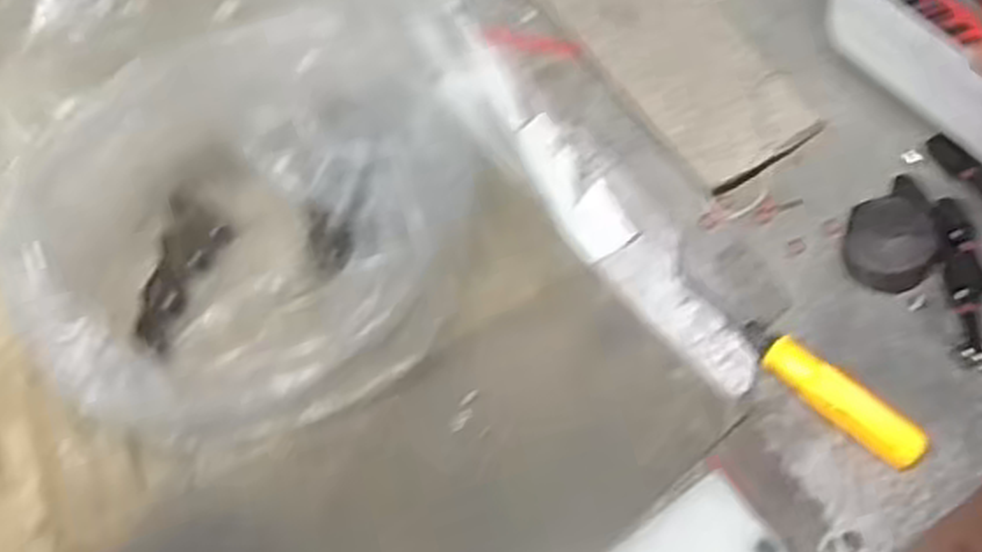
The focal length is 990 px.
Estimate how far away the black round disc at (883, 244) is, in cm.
42.8
